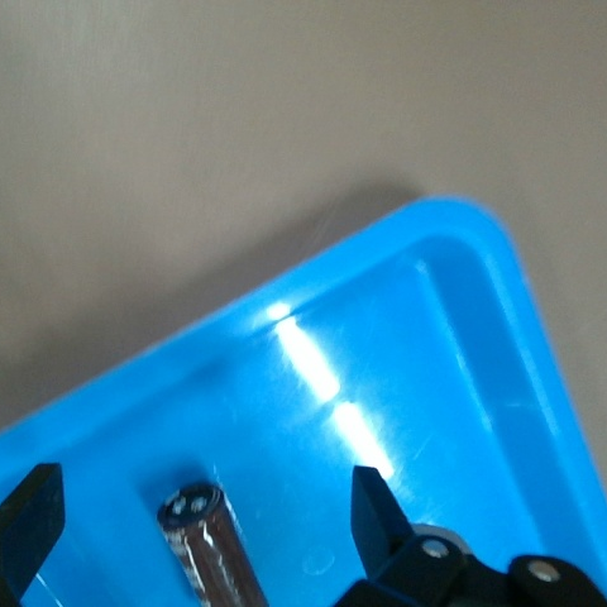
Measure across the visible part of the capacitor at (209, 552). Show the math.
True size ≈ 2.6 cm
Opposite edges: (181, 564), (241, 540)
Size in pixels = √((241 − 181)² + (564 − 540)²) = 65 px
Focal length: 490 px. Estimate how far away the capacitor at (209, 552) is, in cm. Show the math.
Depth = focal length × true size / size in pixels = 490 × 2.6 / 65 = 19.6 cm
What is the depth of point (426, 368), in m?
0.229
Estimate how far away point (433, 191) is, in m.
0.220
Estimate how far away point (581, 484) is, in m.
0.223
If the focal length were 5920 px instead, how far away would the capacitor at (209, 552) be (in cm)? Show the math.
Depth = focal length × true size / size in pixels = 5920 × 2.6 / 65 = 236.8 cm
